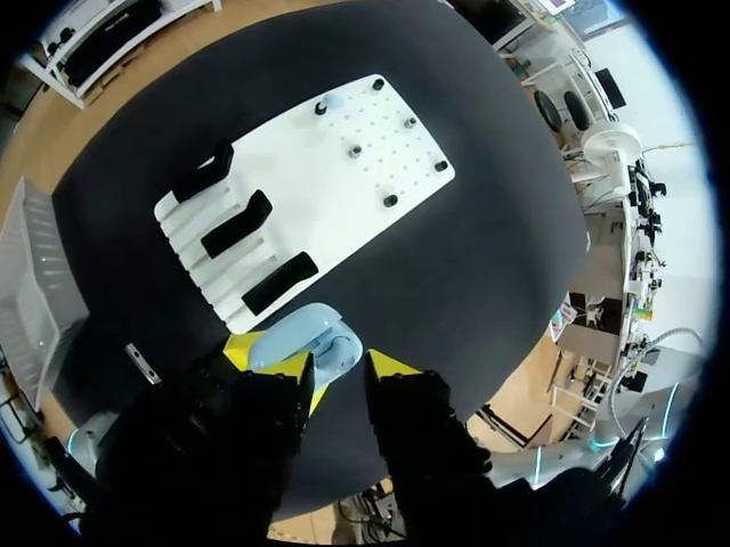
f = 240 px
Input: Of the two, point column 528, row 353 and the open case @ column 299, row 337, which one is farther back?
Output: point column 528, row 353
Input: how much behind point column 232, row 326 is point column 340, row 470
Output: about 1.5 in
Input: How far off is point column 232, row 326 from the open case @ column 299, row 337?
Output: about 5.6 in
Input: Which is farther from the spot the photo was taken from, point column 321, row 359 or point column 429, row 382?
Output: point column 321, row 359
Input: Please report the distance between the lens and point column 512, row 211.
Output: about 11.2 in
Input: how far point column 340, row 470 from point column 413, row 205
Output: about 13.9 in
